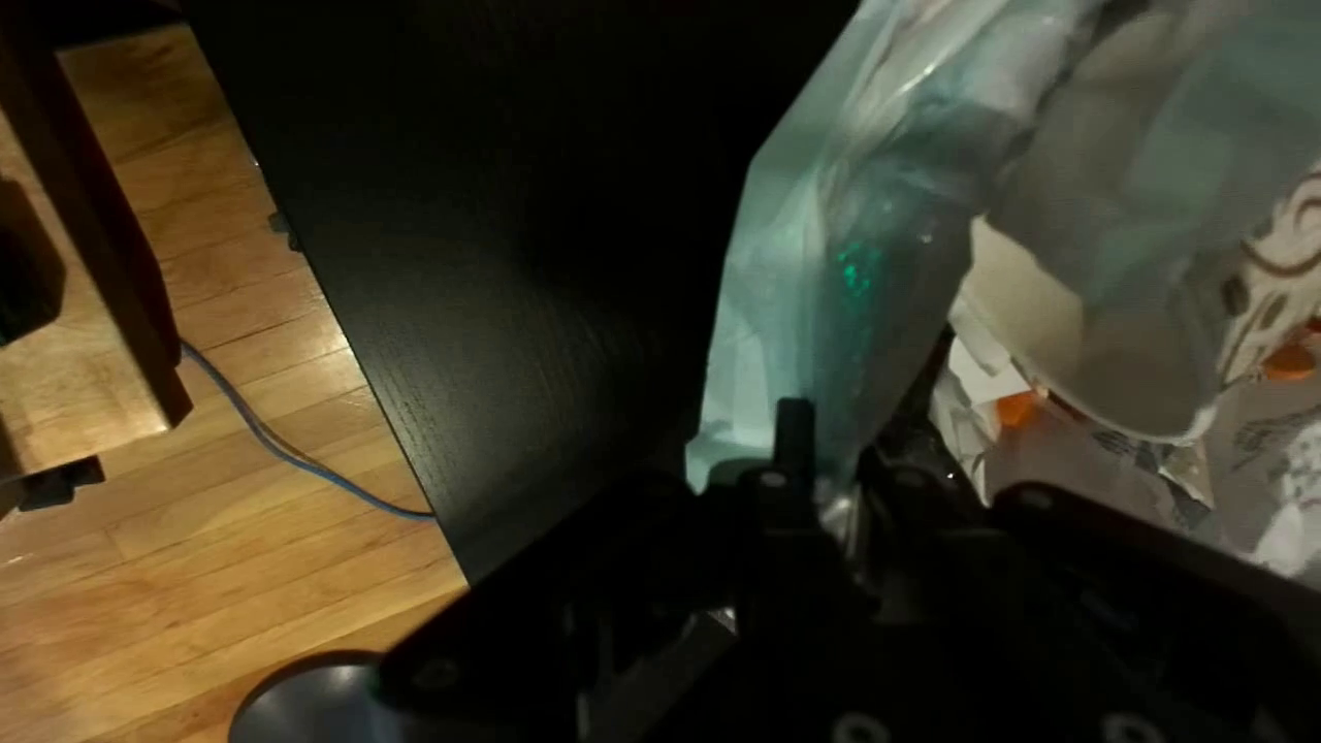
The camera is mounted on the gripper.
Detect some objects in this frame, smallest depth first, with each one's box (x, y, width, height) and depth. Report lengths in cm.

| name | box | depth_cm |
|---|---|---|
| wooden furniture | [0, 3, 190, 480] | 31.6 |
| wooden furniture | [182, 0, 676, 580] | 39.9 |
| wooden furniture | [0, 27, 464, 716] | 111.6 |

